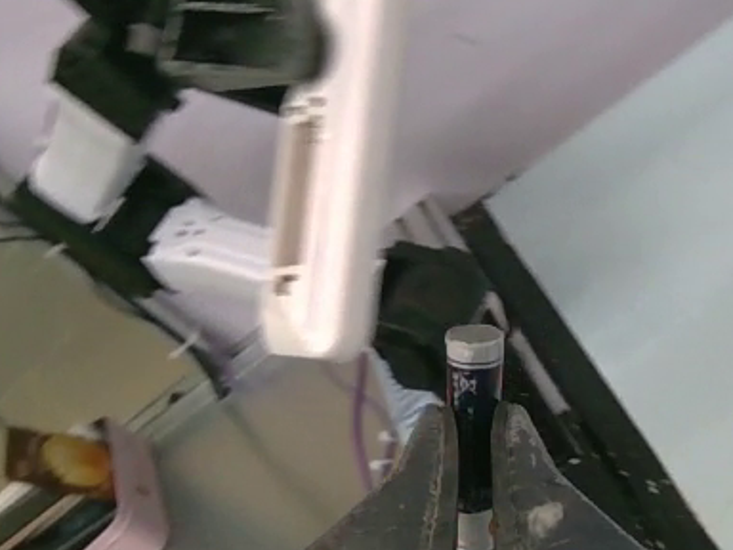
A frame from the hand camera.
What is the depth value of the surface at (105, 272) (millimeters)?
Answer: Around 664 millimeters.
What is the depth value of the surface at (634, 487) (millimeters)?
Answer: Around 512 millimeters.
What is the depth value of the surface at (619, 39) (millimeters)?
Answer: Around 836 millimeters.
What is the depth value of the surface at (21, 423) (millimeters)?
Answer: Around 1151 millimeters.
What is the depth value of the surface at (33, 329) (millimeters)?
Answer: Around 1152 millimeters.
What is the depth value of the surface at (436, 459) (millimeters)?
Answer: Around 109 millimeters.
